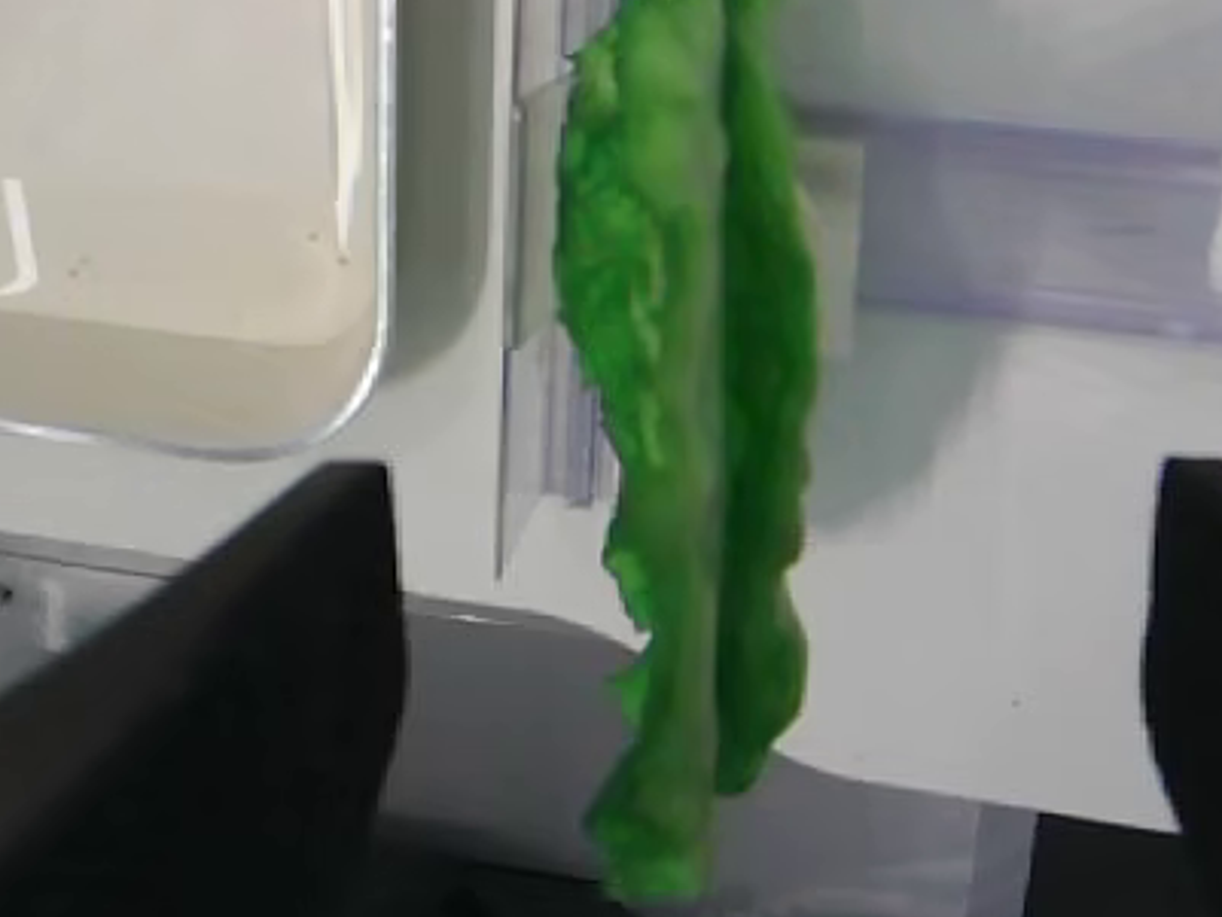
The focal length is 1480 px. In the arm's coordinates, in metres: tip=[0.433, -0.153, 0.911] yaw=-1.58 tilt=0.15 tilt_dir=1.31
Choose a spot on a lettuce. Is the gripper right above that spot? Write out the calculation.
Lettuce: pixel (684, 394)
Going straight down, the gripper lands at: (823, 372)
Error right in the picture ≈ -0.011 m
Error up in the picture ≈ 0.007 m
Picture right, in the arm's axes = (cos(yaw), sin(yaw)) = (cos(-1.58), sin(-1.58)) = (-0.009, -1.000)
Picture up, in the arm's axes = (-sin(yaw), cos(yaw)) = (1.000, -0.009)
Move = error right * picture right + error up * picture up = -0.011 * (-0.009, -1.000) + 0.007 * (1.000, -0.009) = (0.007, 0.011) m
Goal = tip + move = (0.433, -0.153) + (0.007, 0.011) = (0.440, -0.142) m
Length of the move = sqrt(0.007^2 + 0.011^2) = 0.013 m
Lined up (within 0.02 m)? 0.013 < 0.02, so yes
